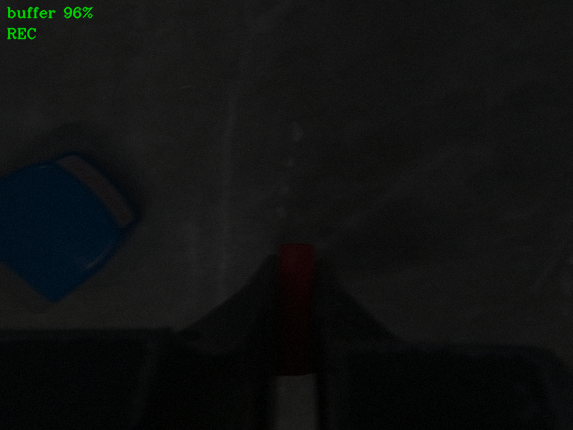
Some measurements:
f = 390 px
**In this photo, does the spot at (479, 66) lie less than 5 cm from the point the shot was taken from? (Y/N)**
N.

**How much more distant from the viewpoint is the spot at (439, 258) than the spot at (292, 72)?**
2.1 cm.

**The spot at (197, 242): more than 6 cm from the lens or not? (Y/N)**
Y.

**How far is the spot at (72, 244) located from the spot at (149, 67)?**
6.5 cm.

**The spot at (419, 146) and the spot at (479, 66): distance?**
3.1 cm.

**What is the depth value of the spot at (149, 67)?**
13.0 cm.

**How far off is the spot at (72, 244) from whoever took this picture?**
13.6 cm.

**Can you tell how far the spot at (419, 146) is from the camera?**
13.0 cm.

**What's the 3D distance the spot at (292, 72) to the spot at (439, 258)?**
8.8 cm.

